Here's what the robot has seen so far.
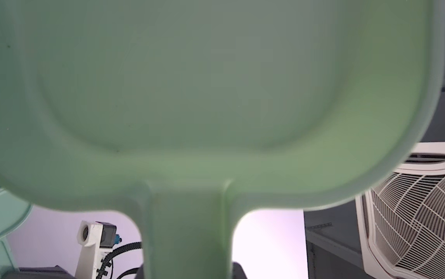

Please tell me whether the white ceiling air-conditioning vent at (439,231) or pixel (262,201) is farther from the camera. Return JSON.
{"answer": "white ceiling air-conditioning vent at (439,231)"}
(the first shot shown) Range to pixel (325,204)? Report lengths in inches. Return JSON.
{"answer_in": 2.9}
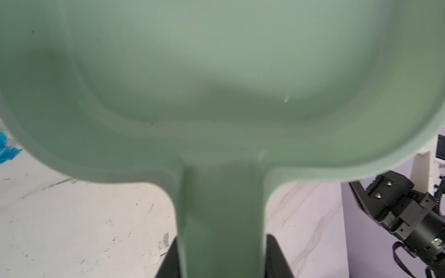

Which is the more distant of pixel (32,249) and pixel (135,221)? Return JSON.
{"answer": "pixel (135,221)"}
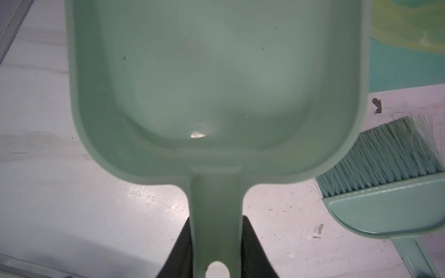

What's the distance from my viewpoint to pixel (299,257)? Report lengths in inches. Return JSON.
{"answer_in": 11.1}
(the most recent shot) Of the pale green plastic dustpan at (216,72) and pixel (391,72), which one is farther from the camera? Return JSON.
{"answer": "pixel (391,72)"}
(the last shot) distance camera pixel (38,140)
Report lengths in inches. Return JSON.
{"answer_in": 7.6}
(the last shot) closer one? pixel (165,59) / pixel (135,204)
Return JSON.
{"answer": "pixel (165,59)"}
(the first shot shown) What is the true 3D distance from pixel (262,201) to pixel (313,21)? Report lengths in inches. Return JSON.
{"answer_in": 2.3}
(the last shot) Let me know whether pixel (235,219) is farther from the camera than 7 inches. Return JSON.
{"answer": false}
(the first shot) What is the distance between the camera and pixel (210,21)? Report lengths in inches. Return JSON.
{"answer_in": 3.5}
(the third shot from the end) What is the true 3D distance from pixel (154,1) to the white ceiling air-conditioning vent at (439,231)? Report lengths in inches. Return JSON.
{"answer_in": 67.6}
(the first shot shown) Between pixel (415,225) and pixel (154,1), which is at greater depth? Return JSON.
{"answer": "pixel (415,225)"}
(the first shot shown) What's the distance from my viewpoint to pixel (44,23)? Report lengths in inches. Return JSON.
{"answer_in": 3.4}
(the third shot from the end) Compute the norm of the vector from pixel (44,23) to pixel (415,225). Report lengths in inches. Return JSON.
{"answer_in": 70.8}
